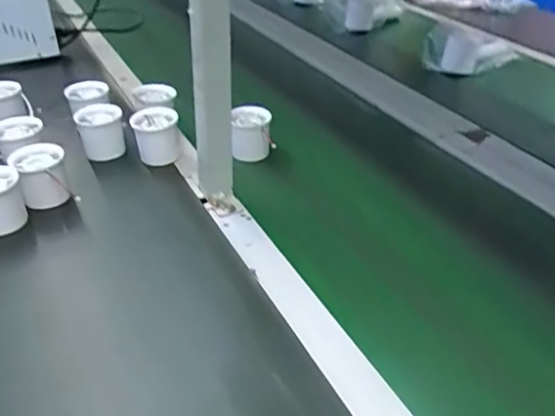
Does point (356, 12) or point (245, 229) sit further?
point (356, 12)

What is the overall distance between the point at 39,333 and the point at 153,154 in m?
0.270

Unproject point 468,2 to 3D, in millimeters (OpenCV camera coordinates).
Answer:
(489, -526, 1428)

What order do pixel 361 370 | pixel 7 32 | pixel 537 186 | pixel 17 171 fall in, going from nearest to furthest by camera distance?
pixel 361 370
pixel 17 171
pixel 537 186
pixel 7 32

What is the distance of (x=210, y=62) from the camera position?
0.566m

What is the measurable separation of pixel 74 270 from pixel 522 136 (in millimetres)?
843

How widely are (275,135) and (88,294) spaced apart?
0.322 m

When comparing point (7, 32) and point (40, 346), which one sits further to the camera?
point (7, 32)

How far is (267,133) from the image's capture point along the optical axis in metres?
0.722

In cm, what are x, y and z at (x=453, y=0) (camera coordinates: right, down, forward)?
(45.2, -53.3, 143.2)

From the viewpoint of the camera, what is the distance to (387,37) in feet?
4.325

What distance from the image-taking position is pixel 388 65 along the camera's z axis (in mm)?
1353

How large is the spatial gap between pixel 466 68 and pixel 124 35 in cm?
69.7

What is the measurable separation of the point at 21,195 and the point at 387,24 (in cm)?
98.1

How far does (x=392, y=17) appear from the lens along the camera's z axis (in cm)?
130.2

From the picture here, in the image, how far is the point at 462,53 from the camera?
39.65 inches

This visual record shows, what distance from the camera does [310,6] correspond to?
140.4 cm

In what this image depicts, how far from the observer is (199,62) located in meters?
0.569

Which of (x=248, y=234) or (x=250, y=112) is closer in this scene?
(x=248, y=234)

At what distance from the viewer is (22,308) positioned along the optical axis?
1.655 ft

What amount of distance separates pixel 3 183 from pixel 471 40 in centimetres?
80.6

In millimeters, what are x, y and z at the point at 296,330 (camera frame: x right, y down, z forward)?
(17, 108, 490)

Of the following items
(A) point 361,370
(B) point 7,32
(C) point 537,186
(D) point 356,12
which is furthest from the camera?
(D) point 356,12
